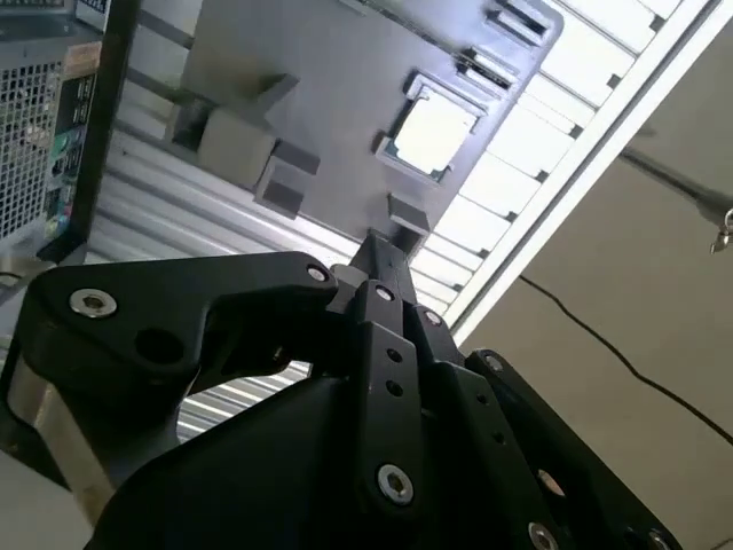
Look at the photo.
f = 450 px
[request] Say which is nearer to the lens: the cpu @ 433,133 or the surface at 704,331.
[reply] The cpu @ 433,133.
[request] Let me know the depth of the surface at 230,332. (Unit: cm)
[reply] That's 9.3cm.
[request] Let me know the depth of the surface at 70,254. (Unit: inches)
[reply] Roughly 14.0in.
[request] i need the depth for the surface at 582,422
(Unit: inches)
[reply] About 65.1in from the camera.
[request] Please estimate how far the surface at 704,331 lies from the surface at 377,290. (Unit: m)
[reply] Approximately 1.200m.
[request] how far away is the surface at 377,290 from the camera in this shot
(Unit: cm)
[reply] About 11.9cm.
